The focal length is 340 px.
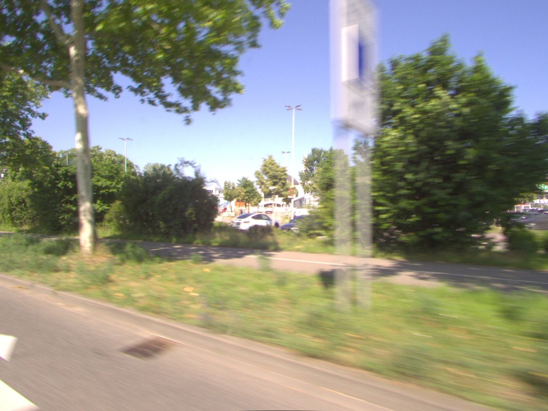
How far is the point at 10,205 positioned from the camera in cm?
2960

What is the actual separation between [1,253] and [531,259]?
14475mm

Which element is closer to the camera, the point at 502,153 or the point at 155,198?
the point at 502,153

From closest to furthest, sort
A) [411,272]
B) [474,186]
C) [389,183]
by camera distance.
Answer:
[411,272] → [474,186] → [389,183]

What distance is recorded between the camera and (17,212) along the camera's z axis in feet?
97.8

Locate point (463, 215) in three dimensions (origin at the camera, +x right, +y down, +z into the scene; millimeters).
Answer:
(5390, 292, 9464)

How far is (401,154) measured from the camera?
10253mm

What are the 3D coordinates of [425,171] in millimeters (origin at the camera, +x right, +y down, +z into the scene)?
(4522, -984, 9990)

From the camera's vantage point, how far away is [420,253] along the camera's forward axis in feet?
33.8

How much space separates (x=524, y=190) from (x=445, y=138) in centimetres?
379

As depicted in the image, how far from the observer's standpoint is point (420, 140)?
34.0 feet

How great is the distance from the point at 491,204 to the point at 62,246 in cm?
1335

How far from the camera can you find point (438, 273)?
7.76 m

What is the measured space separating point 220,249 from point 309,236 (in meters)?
3.74

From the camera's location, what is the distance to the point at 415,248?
34.2 feet

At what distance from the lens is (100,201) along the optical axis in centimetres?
2361

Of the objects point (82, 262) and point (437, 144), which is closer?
point (82, 262)

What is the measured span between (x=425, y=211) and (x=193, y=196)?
11.5 meters

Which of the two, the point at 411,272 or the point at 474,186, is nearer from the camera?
the point at 411,272

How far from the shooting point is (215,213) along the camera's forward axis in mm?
17588

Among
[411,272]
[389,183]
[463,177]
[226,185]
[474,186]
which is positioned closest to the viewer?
[411,272]

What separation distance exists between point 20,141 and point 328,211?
20968mm

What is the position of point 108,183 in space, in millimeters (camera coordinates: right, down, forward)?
(-11280, -1429, 23078)
